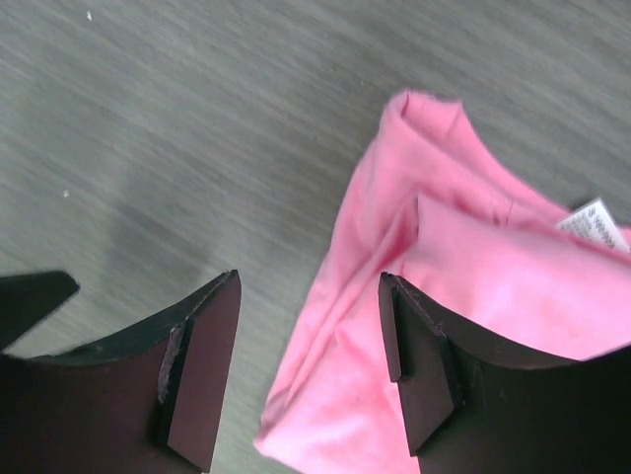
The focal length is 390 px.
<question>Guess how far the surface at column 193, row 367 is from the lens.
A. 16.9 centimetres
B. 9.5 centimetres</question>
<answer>B. 9.5 centimetres</answer>
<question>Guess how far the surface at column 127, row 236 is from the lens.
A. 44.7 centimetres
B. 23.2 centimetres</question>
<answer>B. 23.2 centimetres</answer>
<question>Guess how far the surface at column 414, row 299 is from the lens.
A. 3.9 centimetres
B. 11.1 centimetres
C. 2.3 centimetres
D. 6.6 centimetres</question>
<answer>B. 11.1 centimetres</answer>
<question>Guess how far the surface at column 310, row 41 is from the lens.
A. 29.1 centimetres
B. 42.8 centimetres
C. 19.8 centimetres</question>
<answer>C. 19.8 centimetres</answer>
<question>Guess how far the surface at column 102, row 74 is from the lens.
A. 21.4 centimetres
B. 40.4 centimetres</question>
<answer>A. 21.4 centimetres</answer>
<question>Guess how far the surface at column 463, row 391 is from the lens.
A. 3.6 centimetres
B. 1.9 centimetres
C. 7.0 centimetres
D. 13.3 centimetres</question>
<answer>C. 7.0 centimetres</answer>
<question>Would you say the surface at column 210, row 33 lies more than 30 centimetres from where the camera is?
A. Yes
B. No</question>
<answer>B. No</answer>
